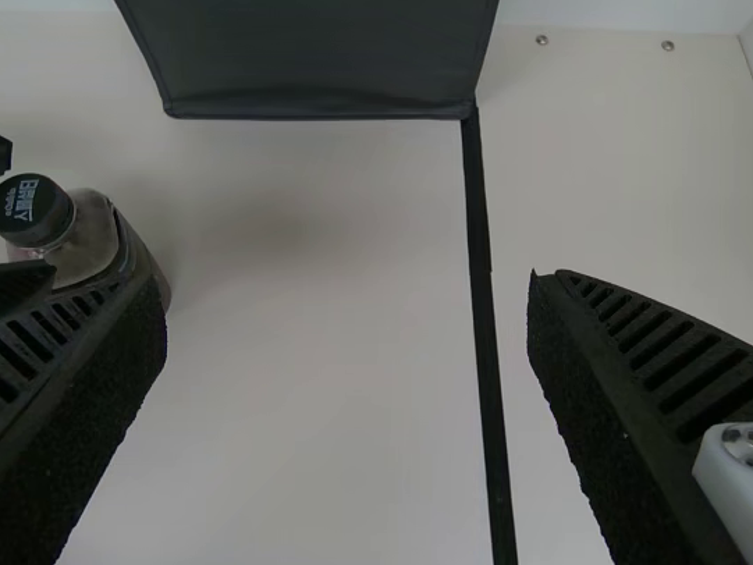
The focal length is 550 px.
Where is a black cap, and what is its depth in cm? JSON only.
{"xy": [29, 210], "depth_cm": 29.4}
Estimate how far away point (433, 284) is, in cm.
46.2
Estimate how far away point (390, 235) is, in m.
0.479
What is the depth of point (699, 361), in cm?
8.1
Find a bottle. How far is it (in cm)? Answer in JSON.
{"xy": [73, 231], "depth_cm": 31.7}
